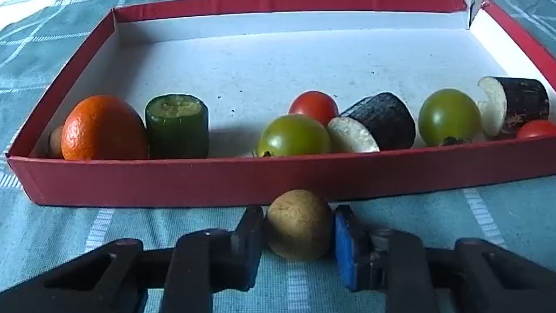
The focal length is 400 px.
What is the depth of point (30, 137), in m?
0.172
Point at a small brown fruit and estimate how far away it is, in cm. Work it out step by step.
Pixel: (300, 217)
Opposite edges: (299, 190), (299, 260)
Size in the image = 260 - 190 = 70 px
Actual size ≈ 2.6 cm
Depth = focal length × actual size / size in the image = 400 × 2.6 / 70 = 14.9 cm
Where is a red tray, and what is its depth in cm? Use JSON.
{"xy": [246, 53], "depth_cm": 28.5}
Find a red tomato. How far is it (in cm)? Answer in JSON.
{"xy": [554, 129], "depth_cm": 17.8}
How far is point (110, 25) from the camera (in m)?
0.286
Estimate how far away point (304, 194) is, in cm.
14.7
